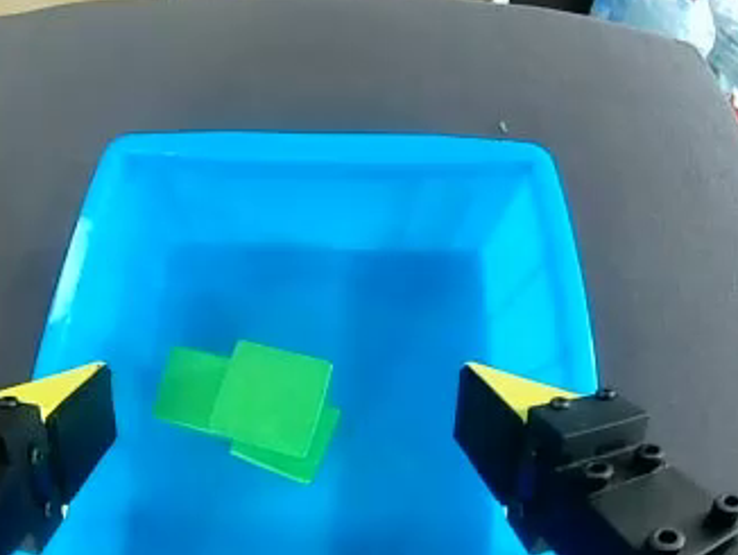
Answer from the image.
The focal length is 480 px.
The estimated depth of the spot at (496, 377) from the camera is 11 cm.
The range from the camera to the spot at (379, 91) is 27 cm.
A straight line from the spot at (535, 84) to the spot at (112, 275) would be 27 cm long.
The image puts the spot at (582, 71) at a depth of 29 cm.
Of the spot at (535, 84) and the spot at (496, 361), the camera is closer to the spot at (496, 361).
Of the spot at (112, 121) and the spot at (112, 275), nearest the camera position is the spot at (112, 275).
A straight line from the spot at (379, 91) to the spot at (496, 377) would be 21 cm long.
